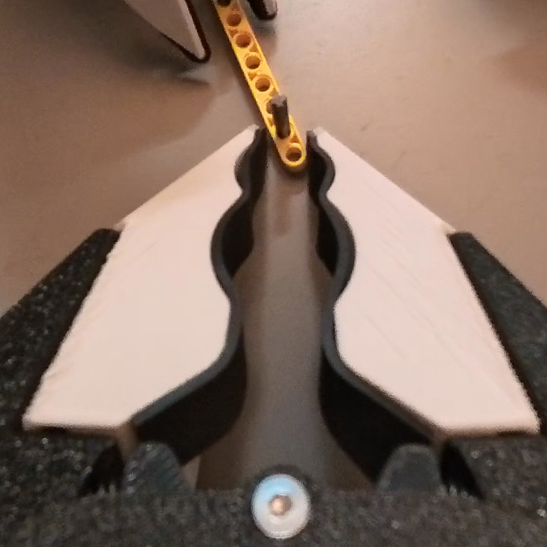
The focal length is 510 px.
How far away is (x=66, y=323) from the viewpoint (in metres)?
0.080

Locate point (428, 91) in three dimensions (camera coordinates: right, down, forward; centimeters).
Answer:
(4.9, -5.8, 15.0)

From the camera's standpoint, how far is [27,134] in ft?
0.523

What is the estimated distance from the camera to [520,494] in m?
0.061

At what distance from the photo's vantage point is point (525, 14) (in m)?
0.149

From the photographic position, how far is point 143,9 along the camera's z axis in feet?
0.433

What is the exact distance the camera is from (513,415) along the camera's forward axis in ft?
0.223

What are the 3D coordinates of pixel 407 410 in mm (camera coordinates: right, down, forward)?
(17, 17, 69)

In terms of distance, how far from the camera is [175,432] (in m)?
0.072

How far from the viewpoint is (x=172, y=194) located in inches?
4.14

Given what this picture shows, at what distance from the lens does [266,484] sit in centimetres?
6.4
